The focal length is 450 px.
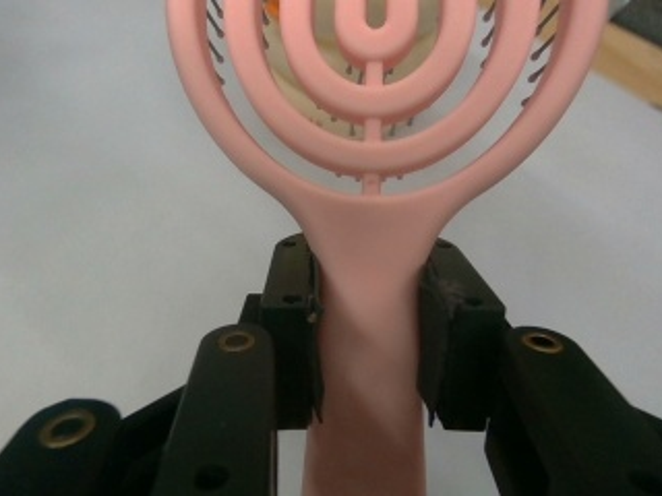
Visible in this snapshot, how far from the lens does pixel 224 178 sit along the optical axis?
9.41 inches

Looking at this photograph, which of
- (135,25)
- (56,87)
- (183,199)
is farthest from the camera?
(135,25)

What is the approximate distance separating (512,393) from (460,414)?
0.01 metres

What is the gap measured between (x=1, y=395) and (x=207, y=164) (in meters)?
0.14

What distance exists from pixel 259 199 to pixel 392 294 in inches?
6.61

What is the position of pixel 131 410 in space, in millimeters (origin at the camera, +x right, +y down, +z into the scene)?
(-82, 67, 183)

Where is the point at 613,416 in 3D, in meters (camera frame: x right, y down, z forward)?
(0.034, 0.021, 0.055)

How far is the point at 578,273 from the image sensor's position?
0.23 meters

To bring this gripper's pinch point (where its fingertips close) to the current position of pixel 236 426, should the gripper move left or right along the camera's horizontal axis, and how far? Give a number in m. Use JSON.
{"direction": "left", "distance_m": 0.017}

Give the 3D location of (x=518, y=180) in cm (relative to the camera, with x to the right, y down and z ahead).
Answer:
(10.6, -3.8, 25.8)

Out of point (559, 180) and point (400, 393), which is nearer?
point (400, 393)

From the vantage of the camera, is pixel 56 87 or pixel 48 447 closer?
pixel 48 447

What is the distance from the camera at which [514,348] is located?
0.07 metres

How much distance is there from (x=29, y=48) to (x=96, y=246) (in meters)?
0.15

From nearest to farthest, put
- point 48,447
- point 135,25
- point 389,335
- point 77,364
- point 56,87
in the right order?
point 48,447 < point 389,335 < point 77,364 < point 56,87 < point 135,25

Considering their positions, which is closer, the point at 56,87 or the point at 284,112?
the point at 284,112

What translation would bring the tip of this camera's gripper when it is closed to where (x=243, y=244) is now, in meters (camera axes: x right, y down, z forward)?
(-0.049, -0.008, 0.110)

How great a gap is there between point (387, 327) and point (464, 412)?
19mm

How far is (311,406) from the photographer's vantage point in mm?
75

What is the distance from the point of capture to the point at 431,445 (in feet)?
0.62

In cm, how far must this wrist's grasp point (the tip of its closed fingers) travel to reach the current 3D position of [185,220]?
13.9

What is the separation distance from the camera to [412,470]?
8.2cm

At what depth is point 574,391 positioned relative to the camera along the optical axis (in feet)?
0.20

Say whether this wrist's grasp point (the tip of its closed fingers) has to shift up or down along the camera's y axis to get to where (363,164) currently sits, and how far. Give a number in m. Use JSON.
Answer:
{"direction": "up", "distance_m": 0.019}

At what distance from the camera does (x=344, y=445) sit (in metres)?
0.08

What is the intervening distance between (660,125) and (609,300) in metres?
0.14

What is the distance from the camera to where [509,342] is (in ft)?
0.23
